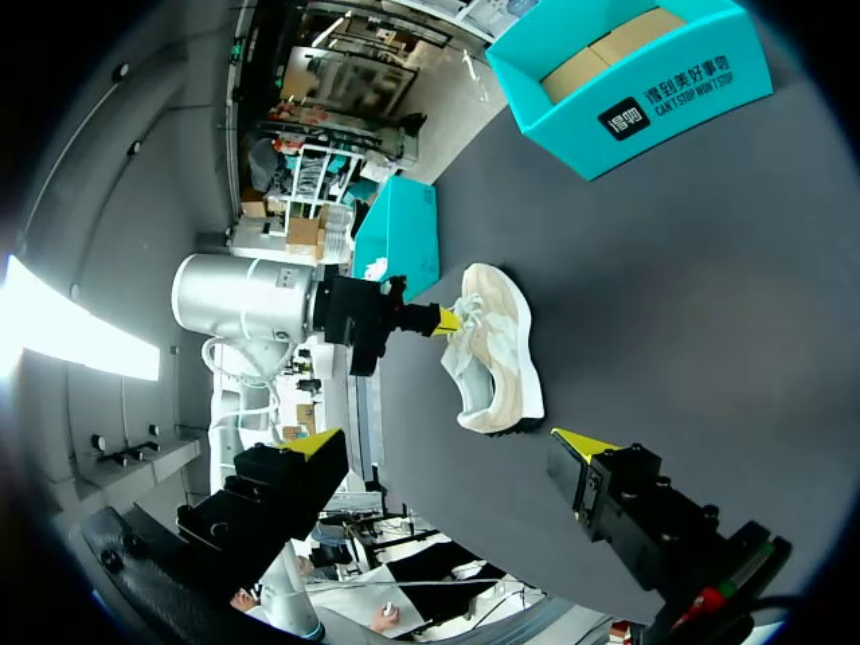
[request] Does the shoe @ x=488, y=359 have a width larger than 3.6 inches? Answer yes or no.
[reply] yes
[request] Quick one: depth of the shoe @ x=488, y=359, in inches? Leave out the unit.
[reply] 15.4
